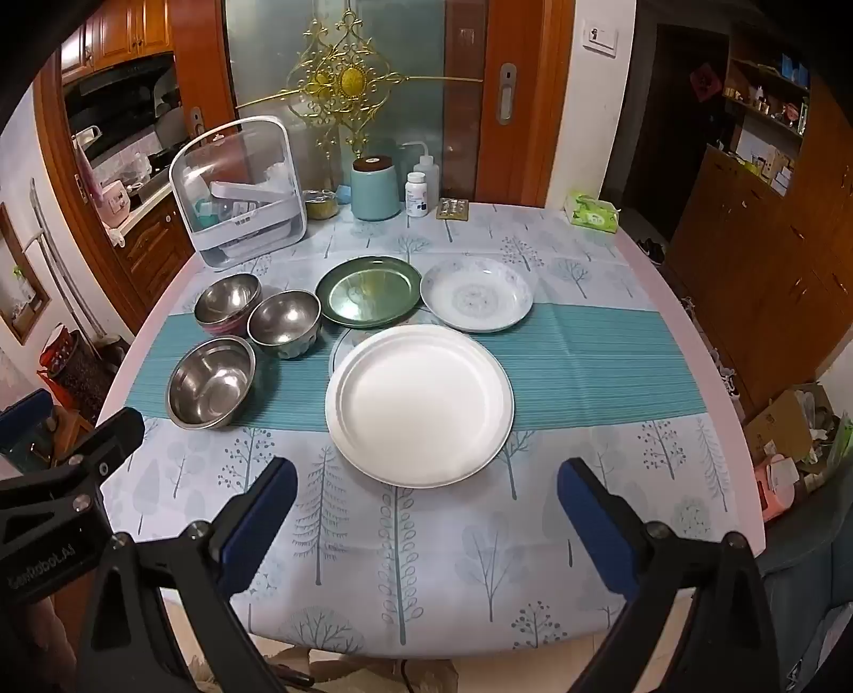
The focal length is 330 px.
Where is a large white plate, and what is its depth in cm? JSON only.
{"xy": [421, 405], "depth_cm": 39.9}
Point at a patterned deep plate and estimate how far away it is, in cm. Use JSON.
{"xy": [477, 299], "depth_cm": 51.2}
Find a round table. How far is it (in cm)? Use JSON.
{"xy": [622, 355], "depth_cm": 45.0}
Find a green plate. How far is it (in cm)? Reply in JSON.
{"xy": [368, 291], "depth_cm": 51.6}
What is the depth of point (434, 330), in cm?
45.4
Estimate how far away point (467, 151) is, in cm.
67.2
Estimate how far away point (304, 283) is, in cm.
54.3
